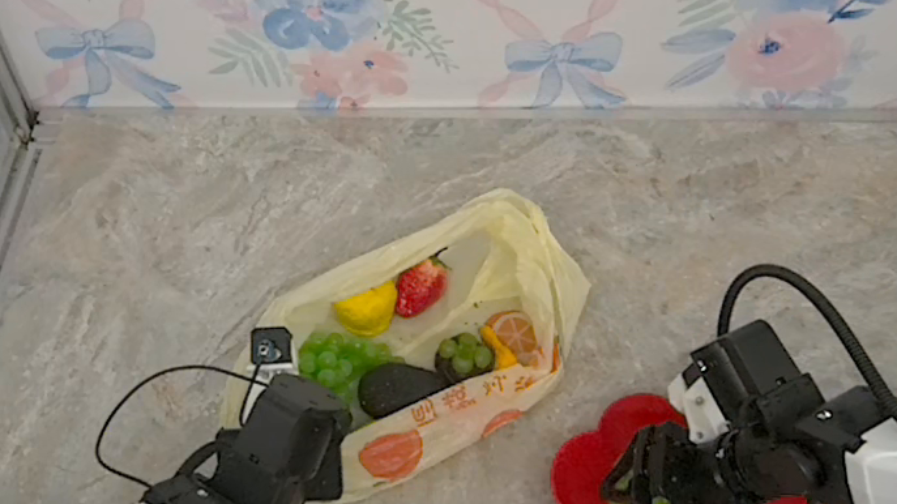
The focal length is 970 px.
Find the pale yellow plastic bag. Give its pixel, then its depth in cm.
(423, 346), 101.8 cm
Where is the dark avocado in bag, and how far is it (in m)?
(384, 388), 0.935 m
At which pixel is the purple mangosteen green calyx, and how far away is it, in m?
(462, 355), 0.949 m
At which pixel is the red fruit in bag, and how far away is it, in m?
(419, 287), 1.020 m
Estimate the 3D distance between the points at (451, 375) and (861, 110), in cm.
68.2
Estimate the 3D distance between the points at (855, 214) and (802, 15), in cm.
24.4
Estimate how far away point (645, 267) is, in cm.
108.7
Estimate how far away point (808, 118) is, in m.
1.24
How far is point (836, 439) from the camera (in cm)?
62.3
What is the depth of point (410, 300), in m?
1.03
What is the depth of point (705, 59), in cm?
120.9
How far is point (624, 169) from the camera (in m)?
1.18
